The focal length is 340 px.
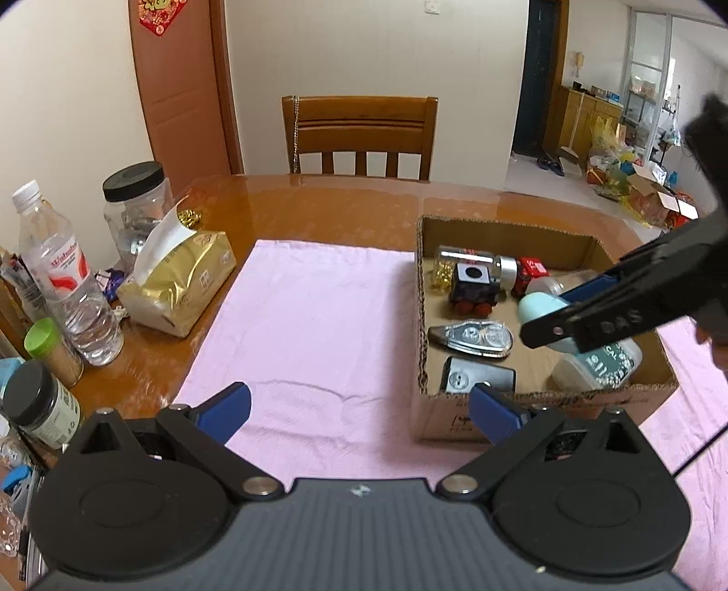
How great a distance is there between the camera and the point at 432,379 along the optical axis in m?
0.291

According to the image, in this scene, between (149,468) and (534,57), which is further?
(534,57)

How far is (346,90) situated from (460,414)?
79.46 inches

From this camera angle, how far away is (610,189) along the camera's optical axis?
254.4cm

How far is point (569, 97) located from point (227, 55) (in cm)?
321.9

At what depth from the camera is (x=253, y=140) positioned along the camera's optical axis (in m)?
1.999

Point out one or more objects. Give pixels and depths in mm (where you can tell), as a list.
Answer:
- red toy car (530,273)
- dark toy train (473,289): 320 mm
- gold tissue pack (180,284): 328 mm
- black-lidded clear jar (137,205)
- wooden table (341,209): 533 mm
- pink cloth (314,328): 352 mm

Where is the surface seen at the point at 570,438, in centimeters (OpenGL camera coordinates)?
(6.1, -3.9, -7.9)

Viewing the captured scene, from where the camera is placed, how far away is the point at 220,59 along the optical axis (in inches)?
59.67

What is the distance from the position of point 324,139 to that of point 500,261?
2.008ft

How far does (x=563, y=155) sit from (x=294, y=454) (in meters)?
3.936

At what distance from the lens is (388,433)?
270 millimetres

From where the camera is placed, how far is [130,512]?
4.3cm

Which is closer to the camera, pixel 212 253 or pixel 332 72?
pixel 212 253

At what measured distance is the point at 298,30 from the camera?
1.455 m

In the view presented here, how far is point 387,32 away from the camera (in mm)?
1429

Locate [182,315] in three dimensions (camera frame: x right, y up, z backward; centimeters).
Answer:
(-19.1, -1.0, -33.0)

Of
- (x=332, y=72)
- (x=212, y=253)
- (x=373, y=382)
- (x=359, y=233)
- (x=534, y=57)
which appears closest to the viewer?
(x=373, y=382)
